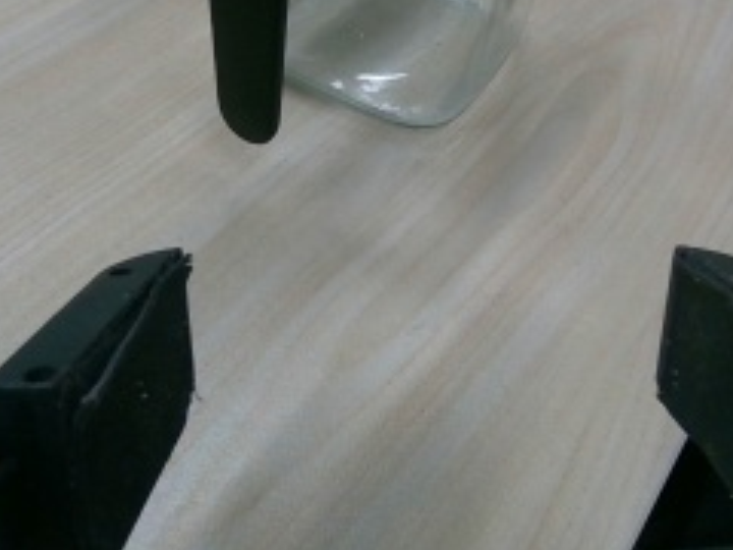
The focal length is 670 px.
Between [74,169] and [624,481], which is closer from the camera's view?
[624,481]

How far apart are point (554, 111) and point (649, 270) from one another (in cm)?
5.6

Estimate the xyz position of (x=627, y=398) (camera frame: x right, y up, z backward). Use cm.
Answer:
(5.6, -2.7, -14.3)

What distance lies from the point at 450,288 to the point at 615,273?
0.041 m

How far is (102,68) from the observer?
18.7cm

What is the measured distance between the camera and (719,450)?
0.279 ft

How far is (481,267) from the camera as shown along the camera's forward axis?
0.159 meters

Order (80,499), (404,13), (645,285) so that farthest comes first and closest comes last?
(404,13) → (645,285) → (80,499)

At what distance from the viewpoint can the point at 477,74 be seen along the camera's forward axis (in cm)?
19.1

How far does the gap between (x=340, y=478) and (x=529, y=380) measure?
46 mm

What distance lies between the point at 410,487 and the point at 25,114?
138mm

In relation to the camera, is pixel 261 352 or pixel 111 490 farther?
pixel 261 352

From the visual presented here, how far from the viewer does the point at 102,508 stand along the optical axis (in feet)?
0.231

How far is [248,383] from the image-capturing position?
0.140 meters

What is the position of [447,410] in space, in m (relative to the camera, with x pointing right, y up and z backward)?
(0.017, -0.028, -0.139)

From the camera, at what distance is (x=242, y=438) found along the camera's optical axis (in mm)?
134

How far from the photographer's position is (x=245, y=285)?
15.2cm

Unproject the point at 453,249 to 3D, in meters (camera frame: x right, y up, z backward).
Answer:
(0.021, 0.006, -0.161)

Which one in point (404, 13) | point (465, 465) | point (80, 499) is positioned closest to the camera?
point (80, 499)

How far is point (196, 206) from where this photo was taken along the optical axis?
16.4cm

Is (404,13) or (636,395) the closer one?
(636,395)

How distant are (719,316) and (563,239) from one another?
0.271ft
